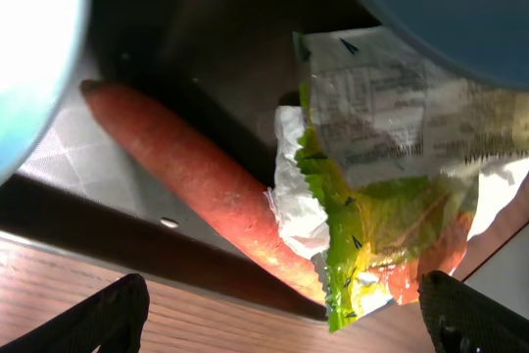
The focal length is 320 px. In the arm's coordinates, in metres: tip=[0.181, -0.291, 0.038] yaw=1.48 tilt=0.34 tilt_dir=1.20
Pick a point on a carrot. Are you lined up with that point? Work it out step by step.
Carrot: pixel (174, 151)
Where the gripper would land: (263, 245)
Error right in the picture ≈ -0.023 m
Error up in the picture ≈ 0.037 m
Picture right, in the arm's axes = (cos(yaw), sin(yaw)) = (cos(1.48), sin(1.48)) = (0.091, 0.996)
Picture up, in the arm's axes = (-sin(yaw), cos(yaw)) = (-0.996, 0.091)
Move = error right * picture right + error up * picture up = -0.023 * (0.091, 0.996) + 0.037 * (-0.996, 0.091) = (-0.039, -0.020) m
Goal = tip + move = (0.181, -0.291) + (-0.039, -0.020) = (0.142, -0.311) m
Length of the move = sqrt((-0.039)^2 + (-0.020)^2) = 0.044 m
Lined up (within 0.02 m)? 0.044 >= 0.02, so no
